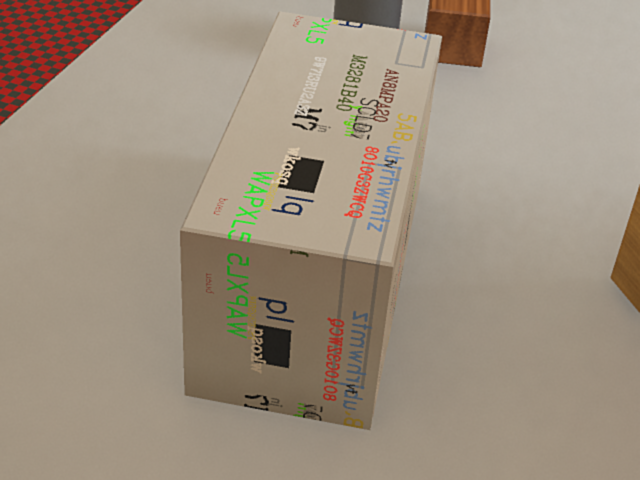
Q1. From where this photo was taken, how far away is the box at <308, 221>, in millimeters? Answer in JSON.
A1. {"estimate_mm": 318}

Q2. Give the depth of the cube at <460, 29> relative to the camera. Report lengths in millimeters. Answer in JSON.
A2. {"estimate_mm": 512}

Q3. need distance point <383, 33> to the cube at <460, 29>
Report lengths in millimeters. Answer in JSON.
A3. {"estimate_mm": 120}

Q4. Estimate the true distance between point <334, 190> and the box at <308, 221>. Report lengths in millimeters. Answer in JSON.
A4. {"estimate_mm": 17}

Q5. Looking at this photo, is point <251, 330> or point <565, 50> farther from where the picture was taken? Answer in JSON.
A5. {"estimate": "point <565, 50>"}

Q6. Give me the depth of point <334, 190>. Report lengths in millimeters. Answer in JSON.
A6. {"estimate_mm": 330}

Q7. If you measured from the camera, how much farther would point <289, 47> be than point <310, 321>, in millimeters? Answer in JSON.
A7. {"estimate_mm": 64}

